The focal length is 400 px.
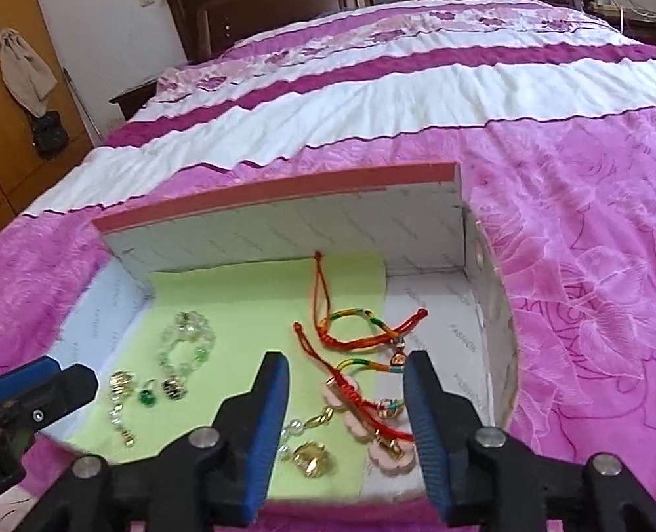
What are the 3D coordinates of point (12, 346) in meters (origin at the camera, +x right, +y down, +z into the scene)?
(-0.306, 0.078, 0.296)

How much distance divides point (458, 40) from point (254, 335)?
0.872m

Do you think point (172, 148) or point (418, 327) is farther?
point (172, 148)

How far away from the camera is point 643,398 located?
0.475 ft

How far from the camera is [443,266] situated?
0.256 metres

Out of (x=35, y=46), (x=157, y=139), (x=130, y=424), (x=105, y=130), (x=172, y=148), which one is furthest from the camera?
(x=105, y=130)

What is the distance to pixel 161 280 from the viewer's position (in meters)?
0.311

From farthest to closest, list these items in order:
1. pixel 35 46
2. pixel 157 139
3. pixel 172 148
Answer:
1. pixel 35 46
2. pixel 157 139
3. pixel 172 148

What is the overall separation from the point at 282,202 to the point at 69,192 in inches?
23.47

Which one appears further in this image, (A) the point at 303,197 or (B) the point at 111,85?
(B) the point at 111,85

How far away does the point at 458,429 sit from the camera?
0.264 ft

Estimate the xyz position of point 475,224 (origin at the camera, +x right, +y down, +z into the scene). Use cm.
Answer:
(7.9, -2.2, 20.6)

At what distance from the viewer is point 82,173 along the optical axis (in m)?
0.678

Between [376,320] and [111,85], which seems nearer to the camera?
[376,320]

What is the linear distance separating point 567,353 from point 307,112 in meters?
0.511

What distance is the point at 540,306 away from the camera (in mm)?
208

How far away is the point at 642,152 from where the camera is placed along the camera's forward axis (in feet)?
0.992

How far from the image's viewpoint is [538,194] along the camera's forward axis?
0.956ft

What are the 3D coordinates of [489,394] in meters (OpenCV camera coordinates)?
(0.079, 0.064, 0.180)

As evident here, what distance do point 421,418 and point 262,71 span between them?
116.5 cm

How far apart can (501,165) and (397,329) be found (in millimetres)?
212

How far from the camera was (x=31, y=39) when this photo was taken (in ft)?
5.122

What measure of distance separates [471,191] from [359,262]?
0.122m
